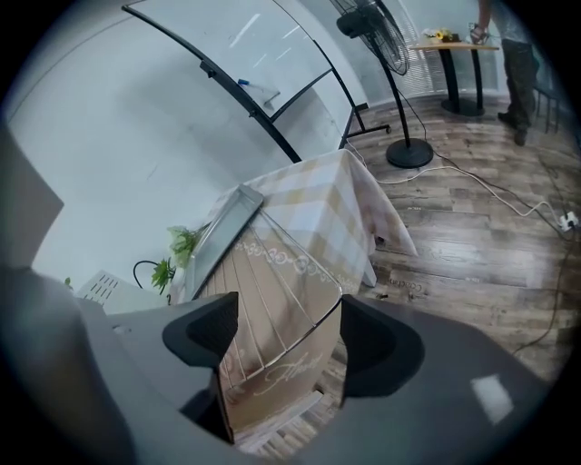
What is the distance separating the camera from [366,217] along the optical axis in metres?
0.291

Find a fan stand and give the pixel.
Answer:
(409, 149)

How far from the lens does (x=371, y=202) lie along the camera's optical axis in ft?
0.811

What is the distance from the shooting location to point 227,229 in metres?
0.314

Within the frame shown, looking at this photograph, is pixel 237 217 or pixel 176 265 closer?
pixel 237 217

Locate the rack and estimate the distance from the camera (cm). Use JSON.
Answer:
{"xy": [272, 282], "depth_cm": 14.5}

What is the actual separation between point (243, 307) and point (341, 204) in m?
0.187

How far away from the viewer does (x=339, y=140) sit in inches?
52.94

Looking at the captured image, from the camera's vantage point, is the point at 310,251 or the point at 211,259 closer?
the point at 310,251

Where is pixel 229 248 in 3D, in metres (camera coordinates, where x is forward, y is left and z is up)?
(0.256, 0.116, -0.038)

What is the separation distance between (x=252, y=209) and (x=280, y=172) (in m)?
0.102

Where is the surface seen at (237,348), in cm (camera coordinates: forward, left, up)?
(12.6, 6.0, -14.0)

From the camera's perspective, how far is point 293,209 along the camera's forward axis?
186 mm

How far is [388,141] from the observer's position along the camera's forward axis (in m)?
1.058

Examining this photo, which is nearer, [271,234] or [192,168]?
[271,234]

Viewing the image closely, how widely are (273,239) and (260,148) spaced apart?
0.738 m

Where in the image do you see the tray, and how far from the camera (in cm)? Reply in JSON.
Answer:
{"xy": [222, 232], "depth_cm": 32.2}

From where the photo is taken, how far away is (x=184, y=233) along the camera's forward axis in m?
0.430

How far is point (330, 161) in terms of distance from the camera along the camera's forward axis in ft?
0.622

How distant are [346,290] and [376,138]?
166.8 cm
